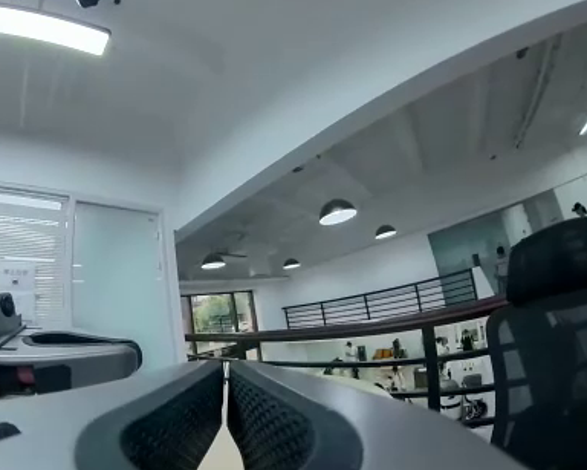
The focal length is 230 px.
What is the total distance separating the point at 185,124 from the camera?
263.6cm

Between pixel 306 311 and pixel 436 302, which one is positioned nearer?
pixel 436 302

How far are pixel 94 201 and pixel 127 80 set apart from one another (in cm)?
138.6

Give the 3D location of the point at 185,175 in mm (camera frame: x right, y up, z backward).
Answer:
(-1239, 731, -2487)

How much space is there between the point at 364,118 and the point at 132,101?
8.124 feet

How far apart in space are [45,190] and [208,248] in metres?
4.64

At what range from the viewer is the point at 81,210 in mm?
1575

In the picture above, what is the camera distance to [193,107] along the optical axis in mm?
2472

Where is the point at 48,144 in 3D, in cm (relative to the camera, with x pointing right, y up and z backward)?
(-238.1, 100.8, -143.0)

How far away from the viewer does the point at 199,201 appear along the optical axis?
2222 mm

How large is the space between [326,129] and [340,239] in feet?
19.97

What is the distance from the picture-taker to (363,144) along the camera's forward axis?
432.3 cm

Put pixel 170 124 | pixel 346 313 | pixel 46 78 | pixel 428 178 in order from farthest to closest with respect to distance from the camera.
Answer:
1. pixel 346 313
2. pixel 428 178
3. pixel 170 124
4. pixel 46 78

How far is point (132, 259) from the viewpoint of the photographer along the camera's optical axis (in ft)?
6.19

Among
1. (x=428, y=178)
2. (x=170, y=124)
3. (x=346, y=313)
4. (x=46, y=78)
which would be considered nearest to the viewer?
(x=46, y=78)

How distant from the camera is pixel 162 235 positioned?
2219mm

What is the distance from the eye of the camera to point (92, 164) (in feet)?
5.86

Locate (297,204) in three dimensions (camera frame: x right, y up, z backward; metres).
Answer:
(0.105, 0.759, -5.806)

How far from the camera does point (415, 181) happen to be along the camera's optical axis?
6229mm

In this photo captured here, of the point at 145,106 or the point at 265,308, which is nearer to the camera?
the point at 145,106

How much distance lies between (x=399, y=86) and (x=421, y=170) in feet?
17.04

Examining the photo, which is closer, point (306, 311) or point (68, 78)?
point (68, 78)

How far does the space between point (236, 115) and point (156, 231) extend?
1472mm
